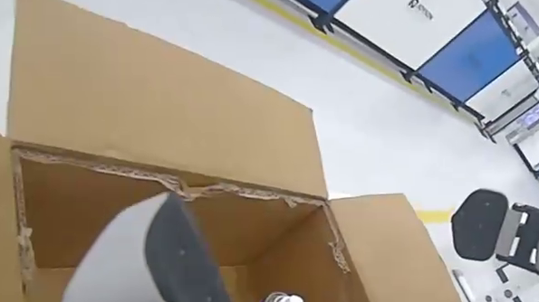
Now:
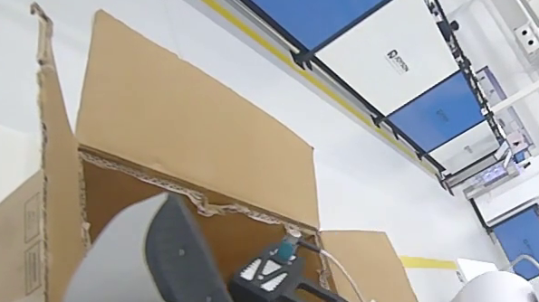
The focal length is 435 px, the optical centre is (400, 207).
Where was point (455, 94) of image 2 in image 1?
[485, 36]
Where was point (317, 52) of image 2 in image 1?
[336, 13]
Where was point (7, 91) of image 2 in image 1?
hidden
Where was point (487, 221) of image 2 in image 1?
[534, 165]
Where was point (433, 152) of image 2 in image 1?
[469, 101]
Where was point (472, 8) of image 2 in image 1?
out of view
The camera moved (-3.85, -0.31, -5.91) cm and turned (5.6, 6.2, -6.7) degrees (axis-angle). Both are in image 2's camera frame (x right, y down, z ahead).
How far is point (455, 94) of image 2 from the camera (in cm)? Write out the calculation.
Match in image 1: (485, 36)
Lens distortion: small
With the camera's turn undone = (485, 36) rotated by (-5.6, -6.2, 6.7) degrees = (451, 94)
Disparity in x = 451 - 455 = -4 px, too small to triangulate
Estimated depth ≈ 433.5 cm
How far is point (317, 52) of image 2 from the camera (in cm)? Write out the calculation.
Match in image 1: (336, 13)
Lens distortion: small
With the camera's turn undone = (336, 13) rotated by (-5.6, -6.2, 6.7) degrees = (311, 50)
Disparity in x = 311 - 317 = -6 px, too small to triangulate
Estimated depth ≈ 318.3 cm
